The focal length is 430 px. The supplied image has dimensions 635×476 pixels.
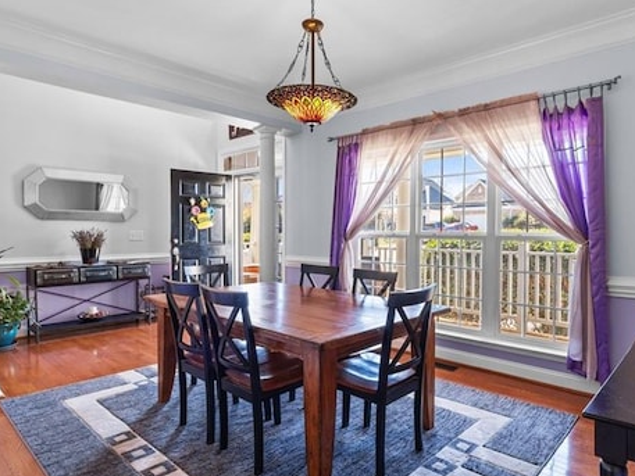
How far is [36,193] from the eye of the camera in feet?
16.4

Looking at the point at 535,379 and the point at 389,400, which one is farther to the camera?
the point at 535,379

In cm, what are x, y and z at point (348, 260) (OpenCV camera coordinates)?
(32, 24, 438)

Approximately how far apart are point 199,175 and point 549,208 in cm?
465

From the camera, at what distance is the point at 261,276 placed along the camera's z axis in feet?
16.1

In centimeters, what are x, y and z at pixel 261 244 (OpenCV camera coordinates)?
(-63, 9, 494)

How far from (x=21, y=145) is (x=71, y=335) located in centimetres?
217

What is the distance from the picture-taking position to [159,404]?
9.71ft

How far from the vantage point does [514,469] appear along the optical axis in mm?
2042

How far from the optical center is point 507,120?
328cm

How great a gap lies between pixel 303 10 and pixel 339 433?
2640mm

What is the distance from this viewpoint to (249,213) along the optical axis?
25.6 ft

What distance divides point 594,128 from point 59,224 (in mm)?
5481

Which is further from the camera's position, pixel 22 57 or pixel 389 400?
pixel 22 57

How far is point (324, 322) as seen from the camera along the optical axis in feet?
7.14

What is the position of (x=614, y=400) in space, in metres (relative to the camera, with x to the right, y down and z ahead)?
(0.75, 0.41, 1.02)

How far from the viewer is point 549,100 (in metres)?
3.12

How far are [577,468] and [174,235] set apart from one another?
5.29 m

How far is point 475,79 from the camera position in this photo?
352 cm

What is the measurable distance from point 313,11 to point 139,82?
178 centimetres

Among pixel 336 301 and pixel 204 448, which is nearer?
pixel 204 448

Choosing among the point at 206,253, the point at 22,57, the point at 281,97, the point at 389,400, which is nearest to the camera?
the point at 389,400

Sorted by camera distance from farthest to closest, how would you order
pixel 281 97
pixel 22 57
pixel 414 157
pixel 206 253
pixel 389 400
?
pixel 206 253, pixel 414 157, pixel 22 57, pixel 281 97, pixel 389 400
